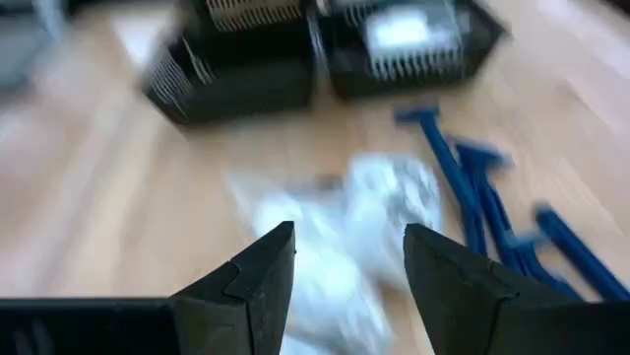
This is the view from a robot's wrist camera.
From where this photo was taken, how far away is the spot at <81, 257> (millimetres)? No need to be exact. Answer in a sentence. The camera is separated from the spot at <81, 257> by 235 mm.
If I'm looking through this camera, how far away is the spot at <409, 254> (millimetres)? No need to be exact. Answer in a sentence. The range from the camera to the spot at <409, 254> is 98 mm.
Farther one, the spot at <60, 43> or the spot at <186, 40>? Answer in a sentence. As for the spot at <60, 43> and the spot at <186, 40>, the farther away is the spot at <60, 43>.
